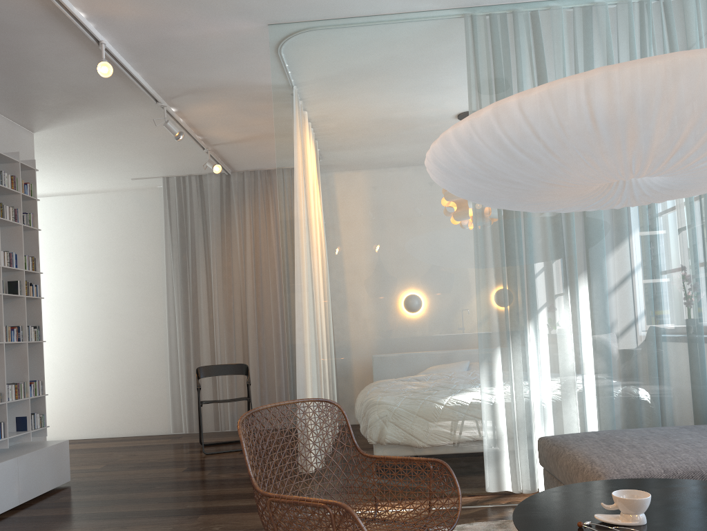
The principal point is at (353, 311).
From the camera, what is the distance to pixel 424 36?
11.3 feet

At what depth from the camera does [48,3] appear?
3.16 meters

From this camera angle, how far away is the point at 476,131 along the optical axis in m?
1.88

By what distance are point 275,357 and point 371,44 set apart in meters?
3.65

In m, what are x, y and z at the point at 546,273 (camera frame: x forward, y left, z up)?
(3.38, -1.07, 0.21)

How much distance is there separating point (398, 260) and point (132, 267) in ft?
14.4

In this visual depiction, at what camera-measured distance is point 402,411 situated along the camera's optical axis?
134 inches

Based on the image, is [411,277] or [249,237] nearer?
[411,277]

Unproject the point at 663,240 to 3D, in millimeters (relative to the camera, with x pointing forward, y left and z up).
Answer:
(3349, -1699, 386)

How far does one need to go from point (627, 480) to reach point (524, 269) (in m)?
1.63

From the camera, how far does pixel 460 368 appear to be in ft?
11.1

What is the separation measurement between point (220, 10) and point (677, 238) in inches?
110

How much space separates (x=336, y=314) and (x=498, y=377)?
0.96 m

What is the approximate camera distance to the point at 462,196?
2444 mm

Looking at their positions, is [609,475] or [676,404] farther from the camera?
[676,404]

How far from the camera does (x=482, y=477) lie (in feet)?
11.0

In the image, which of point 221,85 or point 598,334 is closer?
point 598,334

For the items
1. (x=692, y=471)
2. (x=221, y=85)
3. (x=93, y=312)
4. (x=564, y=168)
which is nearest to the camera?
(x=564, y=168)

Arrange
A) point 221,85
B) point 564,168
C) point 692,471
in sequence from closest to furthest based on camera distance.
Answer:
point 564,168, point 692,471, point 221,85

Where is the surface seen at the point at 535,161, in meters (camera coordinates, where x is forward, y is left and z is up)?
(1.89, -0.56, 0.46)

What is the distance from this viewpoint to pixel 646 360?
10.9ft

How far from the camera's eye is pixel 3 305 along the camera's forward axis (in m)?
4.37

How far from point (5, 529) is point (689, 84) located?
3.87m
